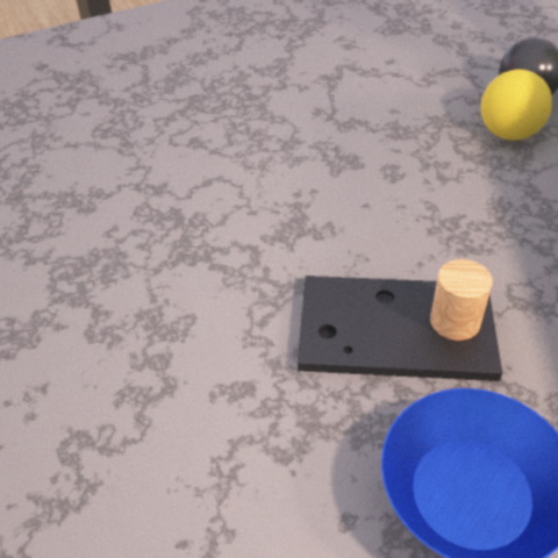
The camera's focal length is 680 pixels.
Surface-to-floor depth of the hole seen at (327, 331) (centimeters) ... 0.7
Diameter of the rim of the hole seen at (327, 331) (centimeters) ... 1.4
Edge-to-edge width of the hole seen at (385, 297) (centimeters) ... 1.5
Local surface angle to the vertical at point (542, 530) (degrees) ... 39
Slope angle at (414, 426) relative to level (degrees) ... 53
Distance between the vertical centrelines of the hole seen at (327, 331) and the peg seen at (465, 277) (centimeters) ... 9.6
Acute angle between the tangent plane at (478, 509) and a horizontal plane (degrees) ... 0
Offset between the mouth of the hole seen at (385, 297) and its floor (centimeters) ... 0.4
